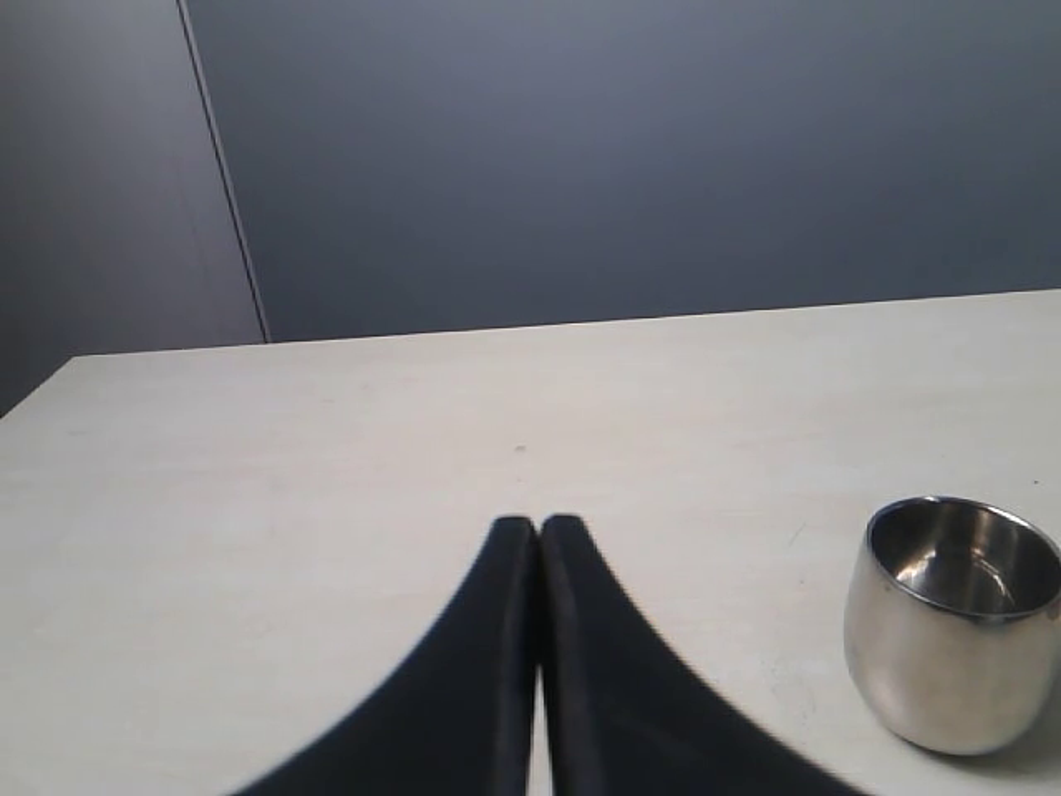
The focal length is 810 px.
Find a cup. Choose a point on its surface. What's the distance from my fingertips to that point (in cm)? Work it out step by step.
Where the fingertips would meet: at (538, 578), depth ~ 12.0 cm
Cup: at (959, 624), depth ~ 29.9 cm
Ahead = object depth - fingertip depth = 29.9 - 12.0 = 17.9 cm
Right of the fingertips ~ 15.5 cm
Down from the fingertips ~ 6.4 cm
Straight-line distance = sqrt(ahead**2 + right**2 + down**2) = sqrt(17.9**2 + 15.5**2 + 6.4**2) = 24.5 cm
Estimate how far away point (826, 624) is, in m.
0.398
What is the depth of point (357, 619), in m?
0.423
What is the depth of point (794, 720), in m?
0.350
